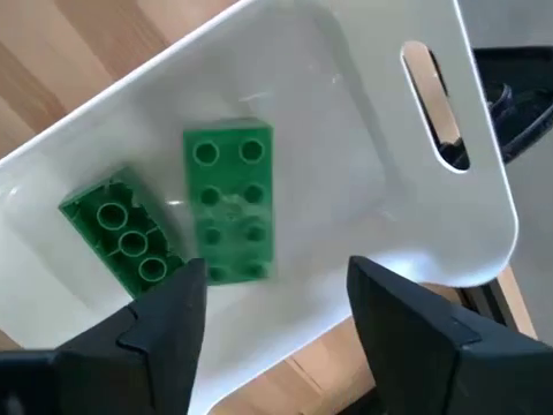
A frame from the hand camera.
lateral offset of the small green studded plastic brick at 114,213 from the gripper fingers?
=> Roughly 7.1 centimeters left for the small green studded plastic brick at 114,213.
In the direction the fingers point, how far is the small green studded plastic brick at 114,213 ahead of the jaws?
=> Around 6.4 centimeters forward.
